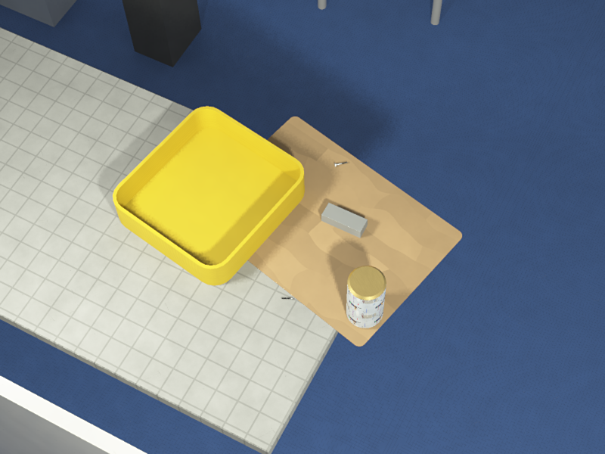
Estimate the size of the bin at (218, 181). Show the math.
Actual span ≈ 29.3 cm
Opposite edges: (157, 250), (260, 136)
Span in pixels = √((260 - 157)² + (250 - 136)²) = 154 px
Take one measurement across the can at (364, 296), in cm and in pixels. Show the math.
Actual span ≈ 6.3 cm
Opposite edges: (347, 296), (384, 297)
Span in pixels = √((384 - 347)² + (297 - 296)²) = 37 px
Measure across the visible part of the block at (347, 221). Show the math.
Actual span ≈ 8.4 cm
Opposite edges: (324, 211), (364, 229)
Span in pixels = √((364 - 324)² + (229 - 211)²) = 44 px
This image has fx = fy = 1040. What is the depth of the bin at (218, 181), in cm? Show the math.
Depth = focal length · actual span / span in pixels = 1040 · 29.3 / 154 = 197.9 cm
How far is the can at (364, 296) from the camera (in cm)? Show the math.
Depth = focal length · actual span / span in pixels = 1040 · 6.3 / 37 = 177.1 cm
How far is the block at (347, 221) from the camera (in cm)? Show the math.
Depth = focal length · actual span / span in pixels = 1040 · 8.4 / 44 = 198.5 cm
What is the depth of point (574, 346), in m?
2.834
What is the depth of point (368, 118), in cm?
323.1
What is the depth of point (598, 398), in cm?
275.8
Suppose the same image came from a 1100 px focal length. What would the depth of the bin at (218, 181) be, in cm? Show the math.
Depth = focal length · actual span / span in pixels = 1100 · 29.3 / 154 = 209.3 cm
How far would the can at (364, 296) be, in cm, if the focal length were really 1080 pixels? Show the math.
Depth = focal length · actual span / span in pixels = 1080 · 6.3 / 37 = 183.9 cm
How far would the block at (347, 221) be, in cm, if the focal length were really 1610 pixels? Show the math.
Depth = focal length · actual span / span in pixels = 1610 · 8.4 / 44 = 307.4 cm
